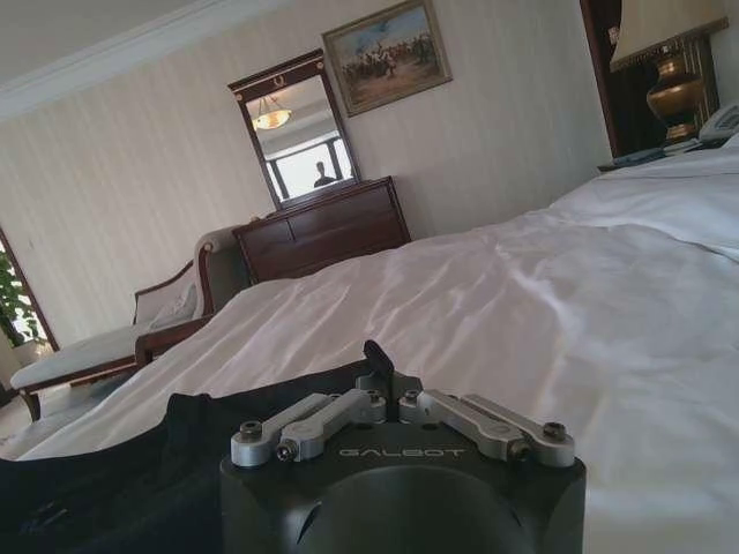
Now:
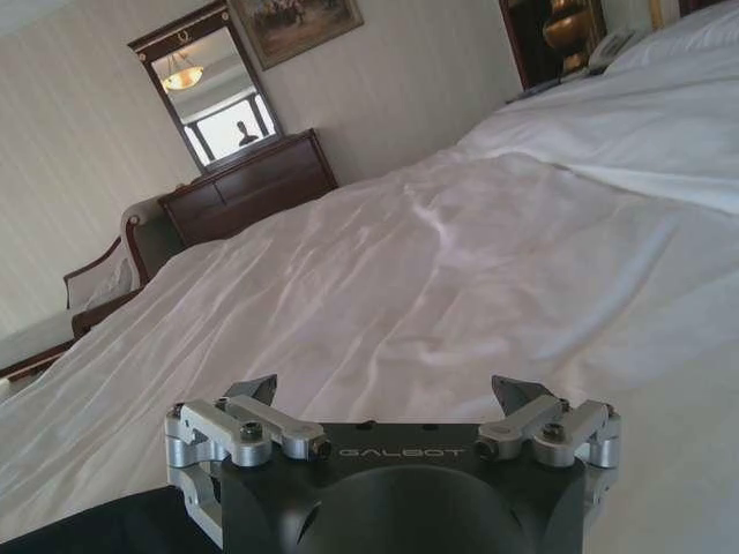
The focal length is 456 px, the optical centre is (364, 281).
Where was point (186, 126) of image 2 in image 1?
[268, 162]
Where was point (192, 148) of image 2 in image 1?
[271, 184]
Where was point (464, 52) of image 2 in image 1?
[552, 114]
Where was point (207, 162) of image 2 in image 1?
[282, 198]
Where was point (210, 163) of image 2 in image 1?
[286, 200]
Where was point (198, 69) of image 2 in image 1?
[286, 112]
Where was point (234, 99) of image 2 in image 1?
[316, 142]
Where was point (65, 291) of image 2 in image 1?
[134, 307]
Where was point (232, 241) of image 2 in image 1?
[303, 283]
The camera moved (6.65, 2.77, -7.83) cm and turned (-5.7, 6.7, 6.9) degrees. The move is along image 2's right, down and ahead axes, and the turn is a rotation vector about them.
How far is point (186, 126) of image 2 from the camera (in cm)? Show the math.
Same point in image 1: (268, 162)
Lens distortion: small
Corrected for the turn = (268, 162) rotated by (5.7, -6.7, -6.9) degrees = (189, 124)
Disparity in x = 189 - 186 = 3 px, too small to triangulate
Depth ≈ 332.3 cm
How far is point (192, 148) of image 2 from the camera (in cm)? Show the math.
Same point in image 1: (271, 184)
Lens distortion: small
Corrected for the turn = (271, 184) rotated by (5.7, -6.7, -6.9) degrees = (196, 147)
Disparity in x = 196 - 192 = 4 px, too small to triangulate
Depth ≈ 335.1 cm
